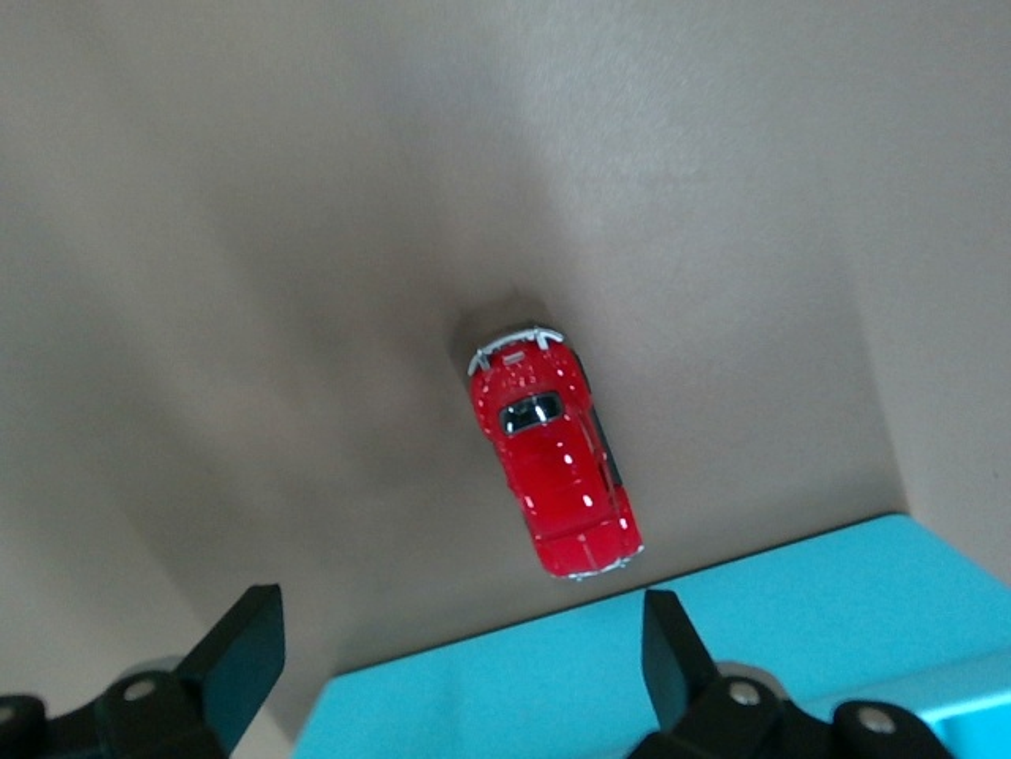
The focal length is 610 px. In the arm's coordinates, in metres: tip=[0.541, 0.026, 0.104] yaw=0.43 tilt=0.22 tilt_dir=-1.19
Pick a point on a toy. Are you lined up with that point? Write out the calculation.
Toy: at (531, 399)
Going straight down, the gripper lands at: (484, 437)
Offset right in the image ≈ 0.019 m
Offset up in the image ≈ 0.030 m
Image right, in the arm's axes = (cos(yaw), sin(yaw)) = (cos(0.43), sin(0.43)) = (0.909, 0.417)
Image up, in the arm's axes = (-sin(yaw), cos(yaw)) = (-0.417, 0.909)
Move = offset right × image right + offset up × image up = 0.019 × (0.909, 0.417) + 0.030 × (-0.417, 0.909) = (0.005, 0.035) m
Target = tip + move = (0.541, 0.026) + (0.005, 0.035) = (0.546, 0.061) m
Length of the move = √(0.005² + 0.035²) = 0.035 m
Lined up (within 0.02 m)? 0.035 ≥ 0.02, so no
